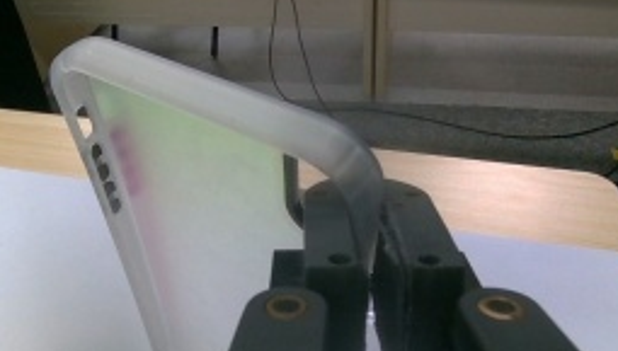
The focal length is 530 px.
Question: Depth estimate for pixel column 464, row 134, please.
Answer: Around 1512 mm.

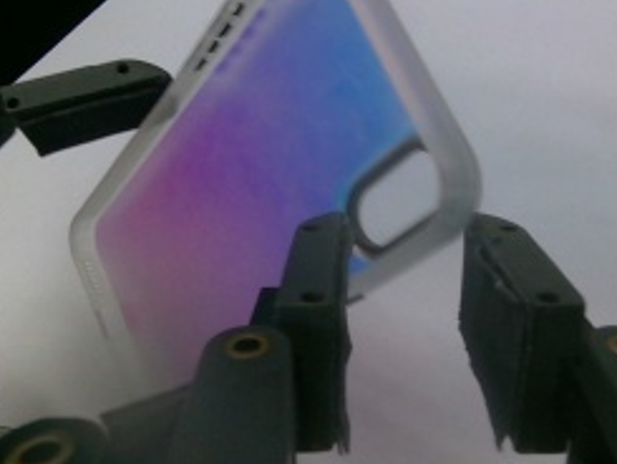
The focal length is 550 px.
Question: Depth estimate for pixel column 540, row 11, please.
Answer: Around 267 mm.

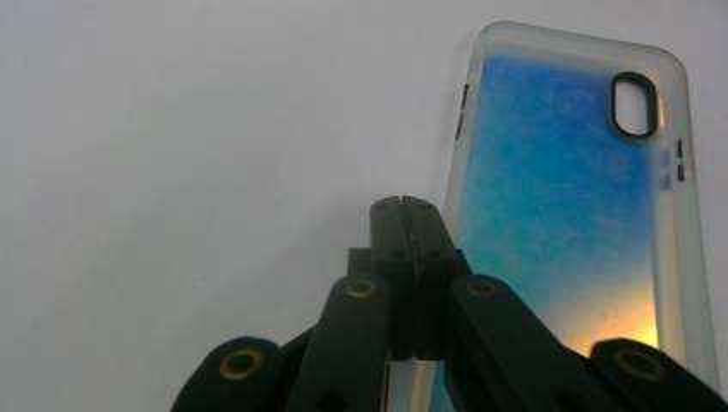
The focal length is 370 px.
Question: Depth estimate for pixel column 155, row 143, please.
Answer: Around 123 mm.

